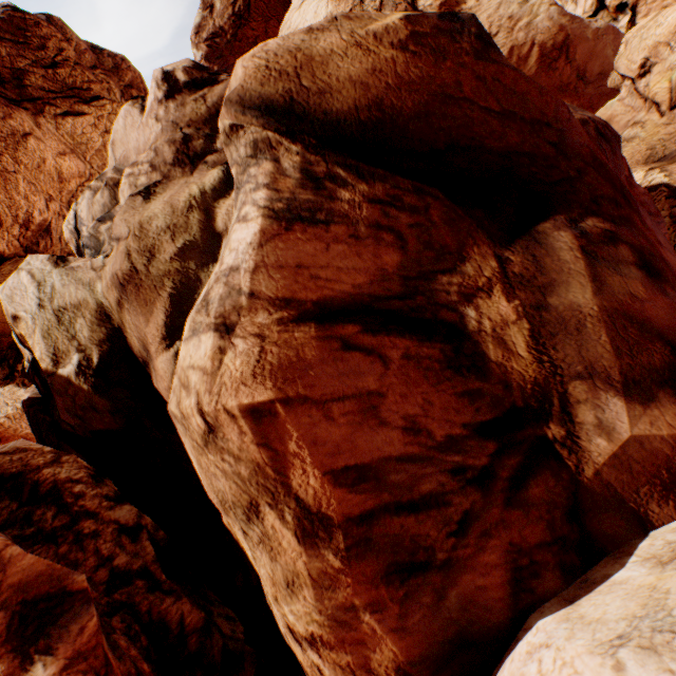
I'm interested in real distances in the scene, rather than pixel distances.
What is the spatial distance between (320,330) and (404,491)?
199 cm

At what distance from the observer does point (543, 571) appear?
12.8 ft

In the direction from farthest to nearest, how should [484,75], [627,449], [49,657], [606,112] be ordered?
1. [606,112]
2. [484,75]
3. [627,449]
4. [49,657]

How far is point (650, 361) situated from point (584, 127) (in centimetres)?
735

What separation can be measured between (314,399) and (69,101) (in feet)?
98.5

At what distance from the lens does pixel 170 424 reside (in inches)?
277

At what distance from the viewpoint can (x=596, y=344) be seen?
4.36 m

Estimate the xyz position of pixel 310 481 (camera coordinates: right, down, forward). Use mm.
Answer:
(-265, 1356, 3203)

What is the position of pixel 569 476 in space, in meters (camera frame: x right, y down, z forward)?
(2.92, 1.75, 4.25)

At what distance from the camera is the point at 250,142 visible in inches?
197

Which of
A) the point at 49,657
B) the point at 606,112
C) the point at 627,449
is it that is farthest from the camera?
the point at 606,112

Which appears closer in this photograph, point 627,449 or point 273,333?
point 273,333

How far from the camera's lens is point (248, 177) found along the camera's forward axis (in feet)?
15.8

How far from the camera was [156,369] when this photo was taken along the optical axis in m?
6.26

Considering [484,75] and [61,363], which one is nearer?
[484,75]

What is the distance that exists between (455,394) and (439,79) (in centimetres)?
460

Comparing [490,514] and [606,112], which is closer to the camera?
[490,514]

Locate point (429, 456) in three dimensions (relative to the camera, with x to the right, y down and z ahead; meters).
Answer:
(1.06, 1.37, 3.91)

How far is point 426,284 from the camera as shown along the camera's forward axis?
487 centimetres

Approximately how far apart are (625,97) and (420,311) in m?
24.3

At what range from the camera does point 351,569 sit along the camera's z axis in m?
3.30

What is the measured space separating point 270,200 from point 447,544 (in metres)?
4.69

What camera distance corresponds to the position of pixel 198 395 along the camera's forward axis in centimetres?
346
